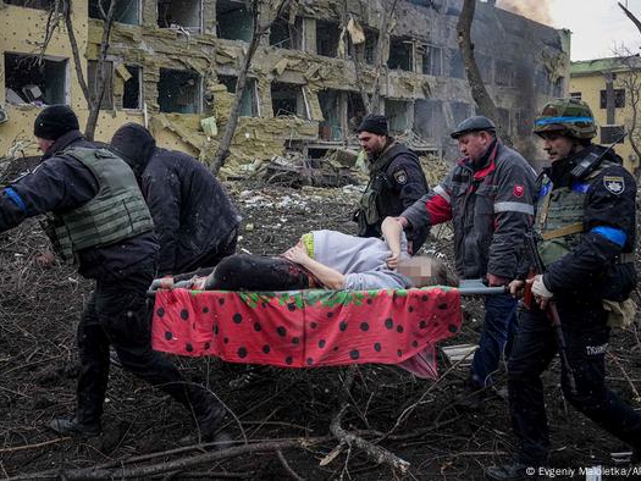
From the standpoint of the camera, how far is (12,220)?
2.92 m

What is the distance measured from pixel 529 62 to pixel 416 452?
3850 cm

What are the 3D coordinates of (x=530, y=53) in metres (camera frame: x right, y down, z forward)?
(12.12, -10.82, 38.08)

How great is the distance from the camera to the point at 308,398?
4.09 meters

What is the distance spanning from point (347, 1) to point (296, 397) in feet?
83.1

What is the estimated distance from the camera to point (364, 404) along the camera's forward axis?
407 centimetres

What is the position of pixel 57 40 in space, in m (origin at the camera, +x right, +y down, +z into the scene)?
(-7.23, -5.50, 17.88)

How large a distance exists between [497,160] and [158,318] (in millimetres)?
2221

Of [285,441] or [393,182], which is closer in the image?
[285,441]

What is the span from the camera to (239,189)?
646 inches

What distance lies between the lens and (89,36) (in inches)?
751

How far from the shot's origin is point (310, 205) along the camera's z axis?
14077 mm

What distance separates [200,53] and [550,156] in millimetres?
20257

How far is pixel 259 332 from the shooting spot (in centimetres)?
355

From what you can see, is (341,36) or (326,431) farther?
(341,36)

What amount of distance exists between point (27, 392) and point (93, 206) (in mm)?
1775

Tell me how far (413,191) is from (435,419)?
1588mm

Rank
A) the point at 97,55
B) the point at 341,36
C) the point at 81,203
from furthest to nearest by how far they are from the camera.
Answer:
the point at 341,36 → the point at 97,55 → the point at 81,203

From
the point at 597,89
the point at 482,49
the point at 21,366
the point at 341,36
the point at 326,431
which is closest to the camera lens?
the point at 326,431

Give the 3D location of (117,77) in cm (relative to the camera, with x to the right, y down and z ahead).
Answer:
(-610, -490, 1958)

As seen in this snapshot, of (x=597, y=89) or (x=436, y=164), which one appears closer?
(x=436, y=164)

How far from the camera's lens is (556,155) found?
306 cm

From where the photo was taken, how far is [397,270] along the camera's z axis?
4.00 meters
